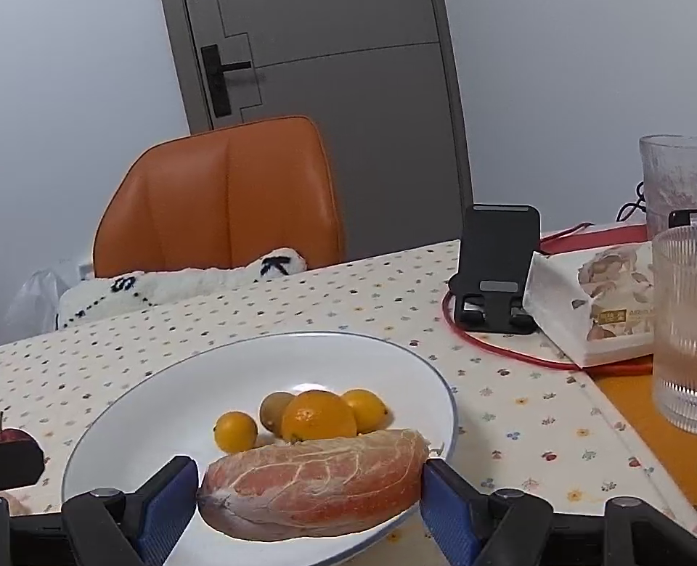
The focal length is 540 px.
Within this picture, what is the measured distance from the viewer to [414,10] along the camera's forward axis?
1626 mm

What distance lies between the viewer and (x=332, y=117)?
1706 millimetres

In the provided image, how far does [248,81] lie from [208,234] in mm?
920

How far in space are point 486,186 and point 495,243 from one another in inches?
53.10

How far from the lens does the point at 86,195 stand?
1.649 metres

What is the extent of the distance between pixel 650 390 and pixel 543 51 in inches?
42.66

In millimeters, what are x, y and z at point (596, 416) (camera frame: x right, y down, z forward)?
(140, 72, 275)

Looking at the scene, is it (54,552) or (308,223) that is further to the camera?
(308,223)

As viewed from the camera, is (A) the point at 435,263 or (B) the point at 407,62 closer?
(A) the point at 435,263

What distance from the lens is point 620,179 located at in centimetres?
98.9

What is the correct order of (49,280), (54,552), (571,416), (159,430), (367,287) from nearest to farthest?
(54,552) < (571,416) < (159,430) < (367,287) < (49,280)

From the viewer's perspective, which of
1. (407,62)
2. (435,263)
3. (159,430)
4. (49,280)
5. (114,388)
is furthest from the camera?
(407,62)

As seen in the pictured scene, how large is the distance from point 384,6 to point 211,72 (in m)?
0.595

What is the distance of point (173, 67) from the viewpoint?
5.164 feet

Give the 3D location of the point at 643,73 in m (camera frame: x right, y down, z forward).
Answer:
(0.533, -0.388, 0.823)

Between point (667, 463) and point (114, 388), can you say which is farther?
point (114, 388)

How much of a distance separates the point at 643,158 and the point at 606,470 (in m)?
0.305

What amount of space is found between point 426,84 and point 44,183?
131.9 centimetres

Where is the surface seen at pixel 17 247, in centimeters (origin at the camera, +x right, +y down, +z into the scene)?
(-115.5, -15.2, 164.9)

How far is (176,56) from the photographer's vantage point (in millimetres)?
1552

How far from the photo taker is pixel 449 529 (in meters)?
0.105

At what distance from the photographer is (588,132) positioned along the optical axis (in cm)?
106.0

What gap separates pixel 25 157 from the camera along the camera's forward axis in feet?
5.127
